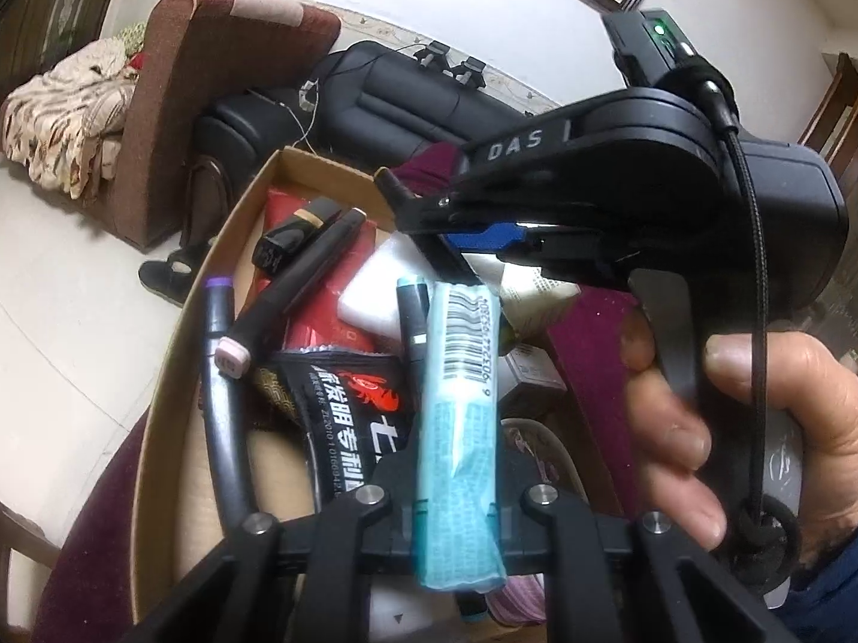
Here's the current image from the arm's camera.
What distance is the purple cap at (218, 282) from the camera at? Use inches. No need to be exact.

Around 5 in

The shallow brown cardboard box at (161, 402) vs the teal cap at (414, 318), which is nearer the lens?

The shallow brown cardboard box

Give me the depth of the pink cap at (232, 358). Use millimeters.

Around 102 mm

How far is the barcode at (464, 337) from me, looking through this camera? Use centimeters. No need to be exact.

Around 11 cm

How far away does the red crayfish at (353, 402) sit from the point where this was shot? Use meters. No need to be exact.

Around 0.12 m

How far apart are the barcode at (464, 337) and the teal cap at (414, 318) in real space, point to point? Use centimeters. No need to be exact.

Around 5 cm

